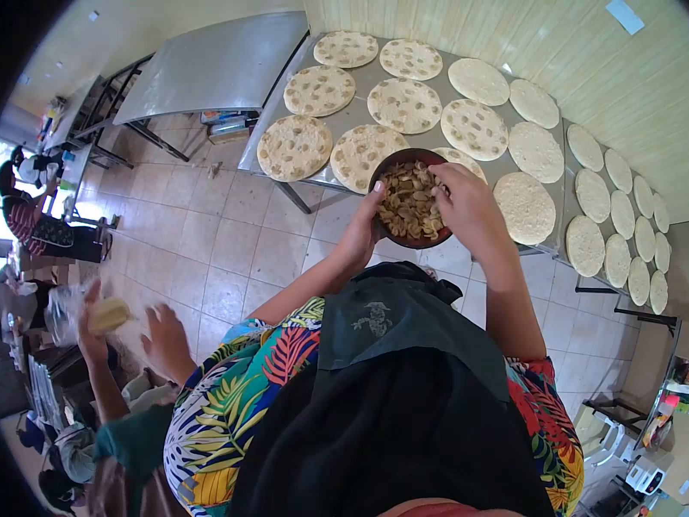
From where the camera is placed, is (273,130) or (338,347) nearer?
(338,347)

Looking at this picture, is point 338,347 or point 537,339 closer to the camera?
point 338,347

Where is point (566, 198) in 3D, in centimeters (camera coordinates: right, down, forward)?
(71.8, -21.2, 62.7)

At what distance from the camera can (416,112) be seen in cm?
61.7

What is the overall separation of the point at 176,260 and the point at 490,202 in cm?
172.3

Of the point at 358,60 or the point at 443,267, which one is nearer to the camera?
the point at 358,60

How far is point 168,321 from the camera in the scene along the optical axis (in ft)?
1.28

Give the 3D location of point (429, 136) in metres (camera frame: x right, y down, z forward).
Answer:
(0.221, -0.335, 0.638)

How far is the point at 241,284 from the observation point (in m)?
1.43

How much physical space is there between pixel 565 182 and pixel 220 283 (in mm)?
1713

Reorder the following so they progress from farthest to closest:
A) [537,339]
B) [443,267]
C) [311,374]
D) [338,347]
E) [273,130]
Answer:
[443,267]
[273,130]
[537,339]
[338,347]
[311,374]

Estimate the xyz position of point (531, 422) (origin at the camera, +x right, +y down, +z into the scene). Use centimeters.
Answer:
(15.7, 14.1, 15.1)

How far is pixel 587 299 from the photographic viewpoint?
116.3 centimetres

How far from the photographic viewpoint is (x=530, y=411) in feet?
0.54

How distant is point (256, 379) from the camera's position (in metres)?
0.20

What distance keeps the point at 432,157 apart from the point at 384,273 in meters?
0.23

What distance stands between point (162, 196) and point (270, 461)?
1949mm

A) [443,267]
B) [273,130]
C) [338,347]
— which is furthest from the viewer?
[443,267]

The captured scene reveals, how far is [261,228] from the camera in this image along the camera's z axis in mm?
1438

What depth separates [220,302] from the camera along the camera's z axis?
143.6 centimetres

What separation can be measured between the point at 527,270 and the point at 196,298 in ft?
6.43

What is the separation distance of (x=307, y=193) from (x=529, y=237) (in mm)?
1098

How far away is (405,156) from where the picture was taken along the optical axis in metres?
0.37
